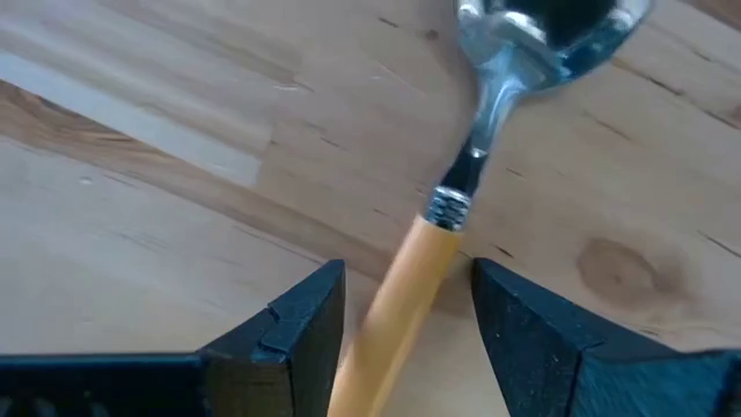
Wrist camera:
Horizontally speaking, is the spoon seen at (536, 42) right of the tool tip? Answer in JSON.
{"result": true}
